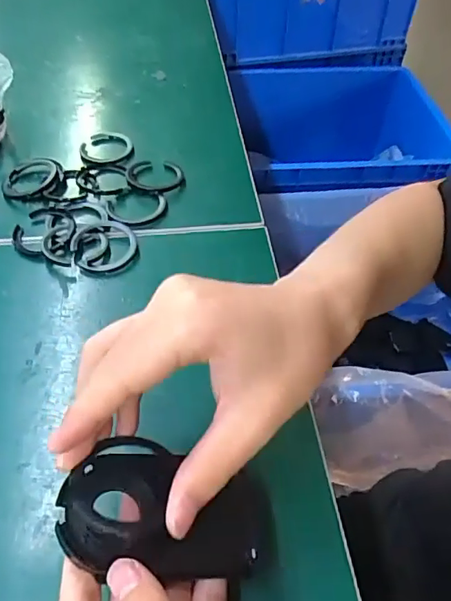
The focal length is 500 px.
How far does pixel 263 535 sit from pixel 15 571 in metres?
0.124

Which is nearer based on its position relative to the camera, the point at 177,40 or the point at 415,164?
the point at 177,40

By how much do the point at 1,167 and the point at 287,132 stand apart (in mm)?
983

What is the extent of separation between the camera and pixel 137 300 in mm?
363

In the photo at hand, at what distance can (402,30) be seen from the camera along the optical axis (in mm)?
1355

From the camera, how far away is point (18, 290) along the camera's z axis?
36.0 cm

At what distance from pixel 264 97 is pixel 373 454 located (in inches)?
34.25

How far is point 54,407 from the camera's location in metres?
0.300

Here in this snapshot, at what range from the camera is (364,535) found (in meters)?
0.500

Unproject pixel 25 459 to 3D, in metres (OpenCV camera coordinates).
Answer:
(-0.113, 0.090, 0.278)

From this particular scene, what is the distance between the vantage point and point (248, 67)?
4.027ft

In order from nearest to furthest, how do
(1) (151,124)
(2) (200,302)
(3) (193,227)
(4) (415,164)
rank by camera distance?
1. (2) (200,302)
2. (3) (193,227)
3. (1) (151,124)
4. (4) (415,164)

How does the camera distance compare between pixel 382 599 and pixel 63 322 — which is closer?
pixel 63 322

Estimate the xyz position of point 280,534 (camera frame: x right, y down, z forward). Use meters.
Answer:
(0.027, 0.117, 0.254)

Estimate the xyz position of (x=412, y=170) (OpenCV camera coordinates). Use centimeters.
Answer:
(35.9, -25.1, 99.2)

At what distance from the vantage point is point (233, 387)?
8.23 inches

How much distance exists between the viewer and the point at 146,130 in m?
0.500

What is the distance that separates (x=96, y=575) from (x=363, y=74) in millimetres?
1333

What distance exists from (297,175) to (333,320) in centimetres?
76.5

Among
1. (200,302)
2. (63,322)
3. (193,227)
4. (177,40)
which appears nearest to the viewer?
(200,302)

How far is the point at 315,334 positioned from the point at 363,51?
4.269 feet

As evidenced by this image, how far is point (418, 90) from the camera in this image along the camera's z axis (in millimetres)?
1391

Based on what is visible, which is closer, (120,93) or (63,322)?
(63,322)
